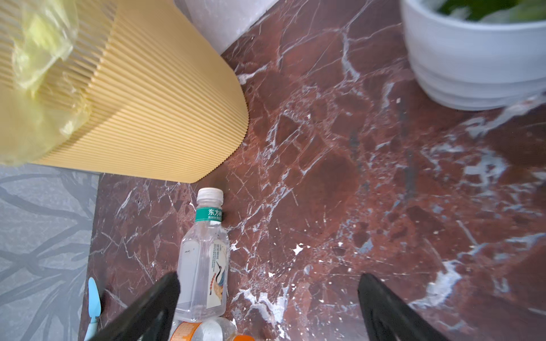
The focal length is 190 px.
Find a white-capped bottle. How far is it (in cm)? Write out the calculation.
Pixel: (203, 258)
Opposite edges: (179, 253), (228, 256)
Apparent size = √((228 - 179)² + (256 - 253)²) = 49 px
Actual size ≈ 6.7 cm
Depth = focal length × actual size / apparent size = 190 × 6.7 / 49 = 26.0 cm
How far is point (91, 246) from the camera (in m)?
0.601
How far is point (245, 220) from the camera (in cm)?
29.2
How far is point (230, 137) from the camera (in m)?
0.303
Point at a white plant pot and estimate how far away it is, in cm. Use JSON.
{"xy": [478, 65], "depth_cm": 11.1}
